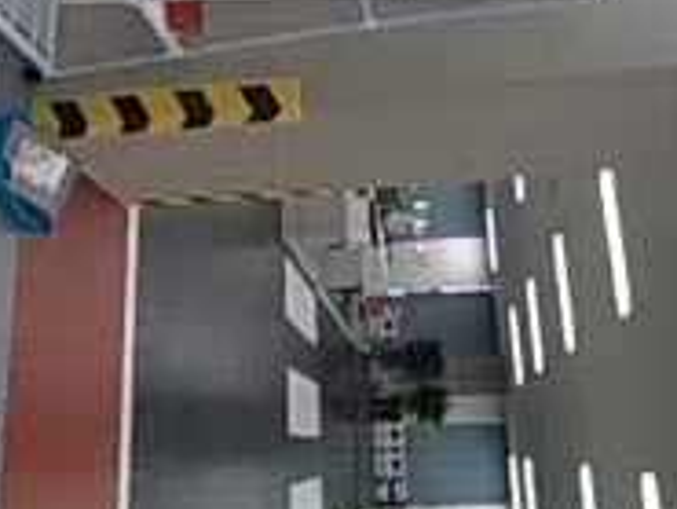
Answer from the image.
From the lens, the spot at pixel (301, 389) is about 7.4 metres away.
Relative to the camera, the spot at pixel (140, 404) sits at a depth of 3.2 metres.
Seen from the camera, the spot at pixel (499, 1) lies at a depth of 2.1 metres.
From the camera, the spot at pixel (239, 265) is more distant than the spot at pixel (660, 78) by 3.0 metres.
